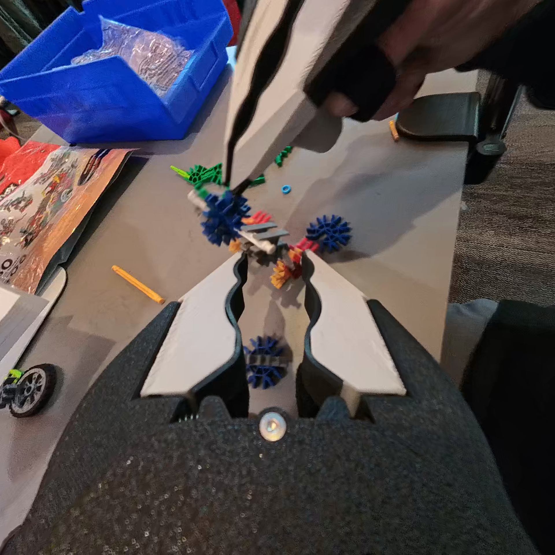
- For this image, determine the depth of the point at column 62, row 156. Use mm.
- approximately 388 mm
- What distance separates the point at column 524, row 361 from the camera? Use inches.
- approximately 7.4 in
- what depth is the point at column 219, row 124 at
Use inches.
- approximately 12.7 in
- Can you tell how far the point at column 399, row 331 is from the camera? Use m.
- approximately 0.080 m
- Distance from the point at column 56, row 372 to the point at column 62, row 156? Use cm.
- approximately 36.5 cm
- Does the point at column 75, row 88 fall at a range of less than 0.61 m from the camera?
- yes
